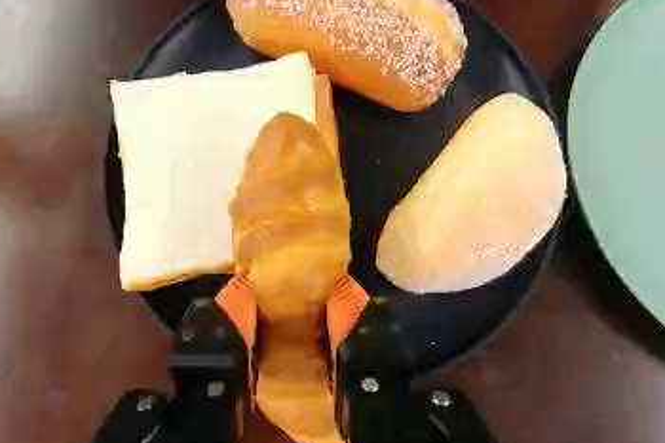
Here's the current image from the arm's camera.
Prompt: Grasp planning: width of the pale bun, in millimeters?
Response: The true width of the pale bun is 62 millimetres.

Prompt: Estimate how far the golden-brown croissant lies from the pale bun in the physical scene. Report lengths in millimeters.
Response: The golden-brown croissant lies at a distance from the pale bun of about 92 millimetres.

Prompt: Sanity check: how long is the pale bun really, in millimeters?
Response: The estimated length of the pale bun is 104 millimetres.

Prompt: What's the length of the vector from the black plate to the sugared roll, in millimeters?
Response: The 3D distance between the black plate and the sugared roll comes to 168 millimetres.

